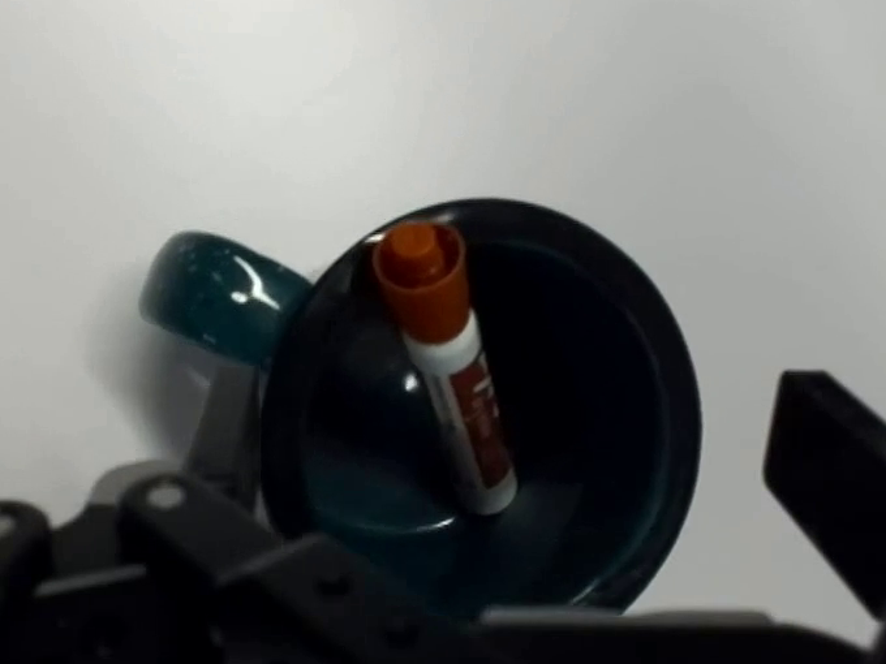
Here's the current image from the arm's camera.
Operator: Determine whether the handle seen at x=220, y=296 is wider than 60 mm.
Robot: No
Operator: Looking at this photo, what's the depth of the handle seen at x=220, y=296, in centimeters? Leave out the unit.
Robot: 22
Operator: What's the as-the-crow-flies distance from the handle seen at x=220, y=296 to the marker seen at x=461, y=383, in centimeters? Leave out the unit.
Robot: 6
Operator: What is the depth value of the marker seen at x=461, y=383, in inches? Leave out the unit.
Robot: 9
